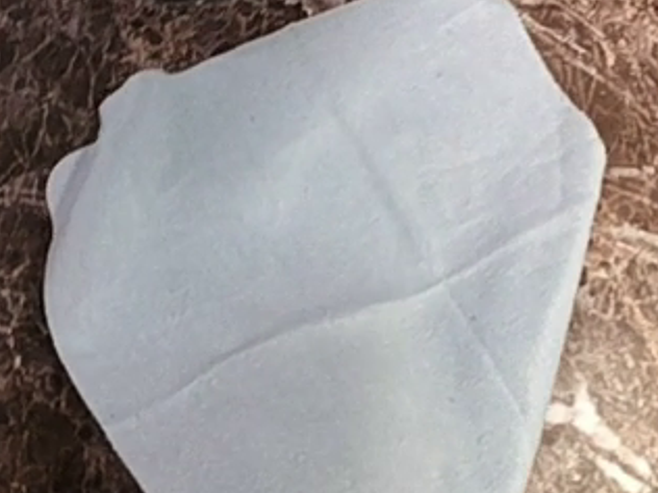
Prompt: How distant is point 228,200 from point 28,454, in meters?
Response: 0.070 m.

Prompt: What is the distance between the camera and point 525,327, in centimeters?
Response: 14.1 cm.

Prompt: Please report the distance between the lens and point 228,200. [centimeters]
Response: 14.6 cm.

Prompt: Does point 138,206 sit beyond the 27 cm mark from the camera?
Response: No.

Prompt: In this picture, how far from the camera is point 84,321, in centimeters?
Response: 14.1 cm.

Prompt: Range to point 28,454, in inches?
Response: 5.5 in.

